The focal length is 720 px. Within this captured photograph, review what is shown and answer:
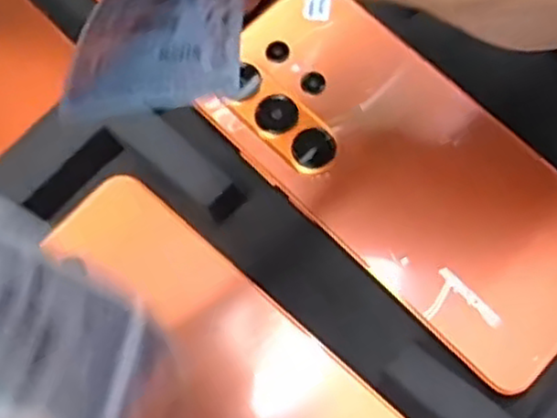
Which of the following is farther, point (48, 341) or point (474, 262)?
point (474, 262)

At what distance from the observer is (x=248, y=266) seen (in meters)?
0.27

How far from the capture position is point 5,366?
13.7 cm

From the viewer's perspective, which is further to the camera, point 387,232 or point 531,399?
point 387,232

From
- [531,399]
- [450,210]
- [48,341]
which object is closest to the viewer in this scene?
[48,341]

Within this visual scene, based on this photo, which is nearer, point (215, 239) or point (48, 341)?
point (48, 341)

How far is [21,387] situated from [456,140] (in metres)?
0.18

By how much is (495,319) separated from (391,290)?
0.124 ft

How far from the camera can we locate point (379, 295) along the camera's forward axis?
258 millimetres

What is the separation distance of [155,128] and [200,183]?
0.091 feet

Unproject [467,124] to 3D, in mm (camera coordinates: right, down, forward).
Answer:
(74, -33, 271)

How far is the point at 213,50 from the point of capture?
15.3 centimetres

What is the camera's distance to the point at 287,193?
272mm

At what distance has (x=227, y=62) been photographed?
0.15 metres

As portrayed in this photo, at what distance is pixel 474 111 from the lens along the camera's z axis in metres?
0.27

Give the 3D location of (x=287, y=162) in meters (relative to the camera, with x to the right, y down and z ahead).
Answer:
(0.004, -0.018, 0.273)

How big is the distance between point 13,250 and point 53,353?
0.076 feet

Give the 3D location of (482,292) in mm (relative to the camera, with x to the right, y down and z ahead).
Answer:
(74, 30, 254)

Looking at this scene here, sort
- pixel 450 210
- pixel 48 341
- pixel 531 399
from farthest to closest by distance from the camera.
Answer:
pixel 450 210
pixel 531 399
pixel 48 341

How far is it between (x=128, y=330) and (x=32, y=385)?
0.086ft

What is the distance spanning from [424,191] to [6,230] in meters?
0.16

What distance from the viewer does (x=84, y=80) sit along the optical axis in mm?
136

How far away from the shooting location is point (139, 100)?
0.480 feet
